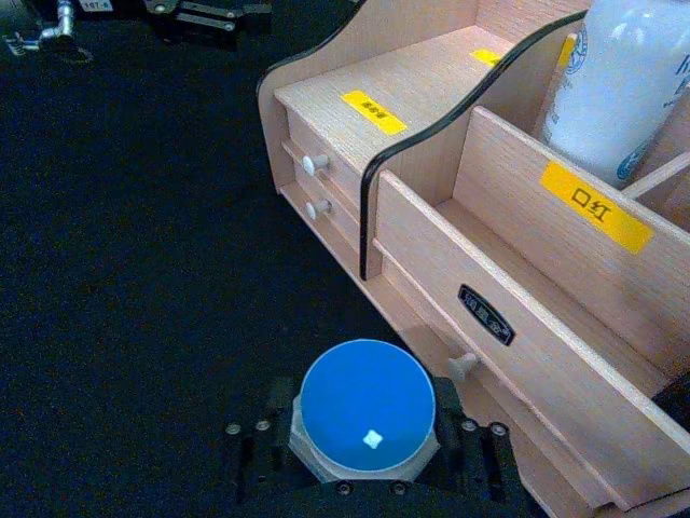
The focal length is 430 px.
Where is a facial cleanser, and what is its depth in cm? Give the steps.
Location: (625, 85)
Opposite edges: (568, 60), (675, 102)
Apparent span = √((675 − 568)² + (102 − 60)²) = 115 px
Physical span ≈ 4.2 cm
Depth = focal length × physical span / apparent span = 430 × 4.2 / 115 = 15.7 cm
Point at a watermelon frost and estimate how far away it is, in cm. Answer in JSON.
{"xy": [368, 408], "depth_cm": 15.3}
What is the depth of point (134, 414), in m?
0.219
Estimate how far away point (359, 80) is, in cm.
27.0
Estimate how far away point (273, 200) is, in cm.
32.2
